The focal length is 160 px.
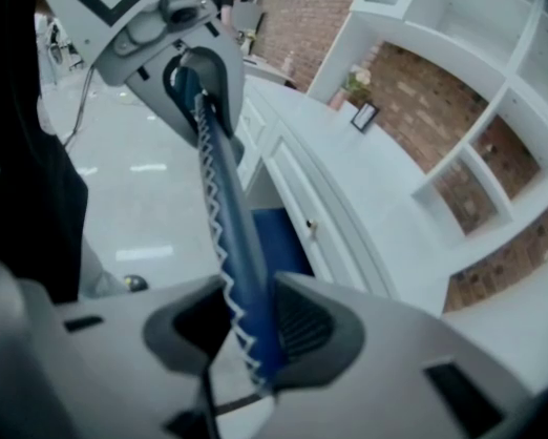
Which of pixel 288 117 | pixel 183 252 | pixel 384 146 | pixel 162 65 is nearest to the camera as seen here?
pixel 162 65

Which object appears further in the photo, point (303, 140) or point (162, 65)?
point (303, 140)

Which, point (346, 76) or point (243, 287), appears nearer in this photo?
point (243, 287)

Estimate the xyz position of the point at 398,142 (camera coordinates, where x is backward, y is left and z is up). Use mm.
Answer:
(-646, -652, 369)

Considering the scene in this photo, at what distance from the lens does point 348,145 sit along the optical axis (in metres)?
0.459

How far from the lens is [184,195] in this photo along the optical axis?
91.5 cm

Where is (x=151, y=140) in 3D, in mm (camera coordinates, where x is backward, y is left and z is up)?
(-980, 1024, 645)

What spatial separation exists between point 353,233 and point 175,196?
993mm

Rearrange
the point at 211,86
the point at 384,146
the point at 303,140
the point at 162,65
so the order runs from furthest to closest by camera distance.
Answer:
1. the point at 384,146
2. the point at 303,140
3. the point at 211,86
4. the point at 162,65

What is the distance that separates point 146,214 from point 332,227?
0.956 meters

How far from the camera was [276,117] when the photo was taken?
412 millimetres

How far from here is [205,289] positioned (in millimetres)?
75

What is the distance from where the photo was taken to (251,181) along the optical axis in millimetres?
621

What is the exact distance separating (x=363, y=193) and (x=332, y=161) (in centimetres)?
10.0

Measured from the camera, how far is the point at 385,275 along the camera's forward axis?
22.6 cm

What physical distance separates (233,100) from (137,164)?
3.988 ft

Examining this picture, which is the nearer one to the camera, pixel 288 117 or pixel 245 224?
pixel 245 224

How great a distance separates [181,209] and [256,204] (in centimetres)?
48.5

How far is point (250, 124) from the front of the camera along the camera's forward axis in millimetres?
564

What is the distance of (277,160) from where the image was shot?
0.441m

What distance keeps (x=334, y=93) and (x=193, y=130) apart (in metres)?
1.013

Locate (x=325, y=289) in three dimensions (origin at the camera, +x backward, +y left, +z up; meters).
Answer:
(-0.079, -0.027, -0.036)

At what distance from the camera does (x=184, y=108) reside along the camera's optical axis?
10.6 centimetres
